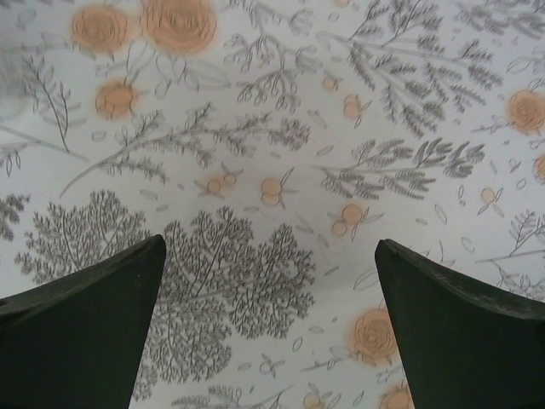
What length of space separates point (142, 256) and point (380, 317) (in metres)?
0.131

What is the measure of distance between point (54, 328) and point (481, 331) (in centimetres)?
9.6

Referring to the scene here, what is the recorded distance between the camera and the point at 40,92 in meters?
0.166

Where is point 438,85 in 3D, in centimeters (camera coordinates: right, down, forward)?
(10.2, -7.3, 20.6)

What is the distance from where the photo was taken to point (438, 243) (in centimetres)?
19.5

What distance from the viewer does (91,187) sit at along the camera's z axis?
0.544 feet

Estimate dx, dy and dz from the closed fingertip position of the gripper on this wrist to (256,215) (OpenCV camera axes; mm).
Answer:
(-8, -13, 30)

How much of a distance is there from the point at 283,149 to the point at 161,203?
71 mm

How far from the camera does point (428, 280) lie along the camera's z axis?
3.91 inches

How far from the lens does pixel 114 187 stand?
168mm

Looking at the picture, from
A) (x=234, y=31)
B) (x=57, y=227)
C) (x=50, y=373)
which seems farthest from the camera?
(x=234, y=31)

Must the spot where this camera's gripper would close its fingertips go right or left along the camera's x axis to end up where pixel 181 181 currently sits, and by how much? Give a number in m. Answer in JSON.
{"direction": "left", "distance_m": 0.046}

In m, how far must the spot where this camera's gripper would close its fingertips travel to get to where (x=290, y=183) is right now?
0.047

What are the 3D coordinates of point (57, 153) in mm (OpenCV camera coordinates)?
(-108, -24, 165)

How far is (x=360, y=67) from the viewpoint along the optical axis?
0.650 ft

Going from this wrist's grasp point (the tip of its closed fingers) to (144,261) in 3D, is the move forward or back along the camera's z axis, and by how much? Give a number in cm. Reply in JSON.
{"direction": "back", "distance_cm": 2.3}

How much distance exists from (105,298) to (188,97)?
11.8cm

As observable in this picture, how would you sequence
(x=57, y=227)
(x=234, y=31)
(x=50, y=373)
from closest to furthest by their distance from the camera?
(x=50, y=373) → (x=57, y=227) → (x=234, y=31)

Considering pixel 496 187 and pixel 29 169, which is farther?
pixel 496 187

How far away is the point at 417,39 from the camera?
20.7 cm

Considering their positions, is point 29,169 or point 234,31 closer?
point 29,169

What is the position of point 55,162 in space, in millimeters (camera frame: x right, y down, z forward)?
(-108, -20, 164)

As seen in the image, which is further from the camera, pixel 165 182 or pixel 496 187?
pixel 496 187

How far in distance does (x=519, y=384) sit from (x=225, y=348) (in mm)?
133

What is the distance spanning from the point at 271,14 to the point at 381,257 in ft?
0.486

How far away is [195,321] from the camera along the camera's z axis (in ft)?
0.551

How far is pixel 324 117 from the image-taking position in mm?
191
